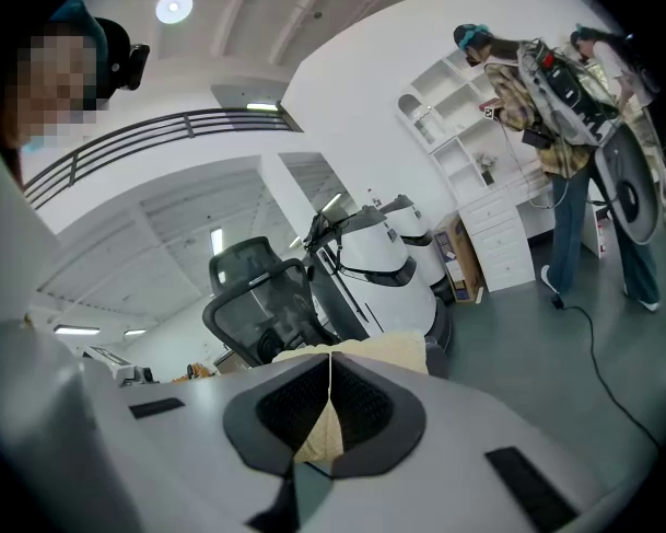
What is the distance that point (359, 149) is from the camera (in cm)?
174.1

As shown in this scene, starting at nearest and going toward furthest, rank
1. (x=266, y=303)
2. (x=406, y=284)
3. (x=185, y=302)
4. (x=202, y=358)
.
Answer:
(x=266, y=303) → (x=406, y=284) → (x=202, y=358) → (x=185, y=302)

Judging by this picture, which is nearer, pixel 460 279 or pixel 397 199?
pixel 460 279

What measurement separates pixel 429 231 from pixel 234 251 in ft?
5.239

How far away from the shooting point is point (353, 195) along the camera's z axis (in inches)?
83.00

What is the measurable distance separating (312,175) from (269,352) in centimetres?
317.4

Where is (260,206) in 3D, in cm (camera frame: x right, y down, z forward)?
(-136.9, -115.2, 291.8)

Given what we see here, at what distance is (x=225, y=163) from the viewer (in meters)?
1.388

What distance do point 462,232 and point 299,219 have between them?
1519 millimetres

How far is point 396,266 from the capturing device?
35.35 inches

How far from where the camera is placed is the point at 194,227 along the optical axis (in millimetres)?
2132

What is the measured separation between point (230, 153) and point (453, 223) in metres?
2.203

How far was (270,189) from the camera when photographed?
1.760 m

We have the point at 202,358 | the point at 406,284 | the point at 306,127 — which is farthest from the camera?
the point at 202,358

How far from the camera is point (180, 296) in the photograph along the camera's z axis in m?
3.101

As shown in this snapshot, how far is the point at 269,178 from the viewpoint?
1.684m

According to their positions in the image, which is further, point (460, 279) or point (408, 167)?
point (408, 167)

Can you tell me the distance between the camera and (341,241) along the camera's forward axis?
912 millimetres

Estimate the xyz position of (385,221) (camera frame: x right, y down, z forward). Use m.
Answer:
(0.335, -0.287, 1.016)

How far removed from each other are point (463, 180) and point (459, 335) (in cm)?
132.4

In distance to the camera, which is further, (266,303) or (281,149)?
(281,149)

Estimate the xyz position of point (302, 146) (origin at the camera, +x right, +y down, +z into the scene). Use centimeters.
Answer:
(-41.9, -167.3, 200.2)

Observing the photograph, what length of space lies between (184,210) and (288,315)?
7.386ft
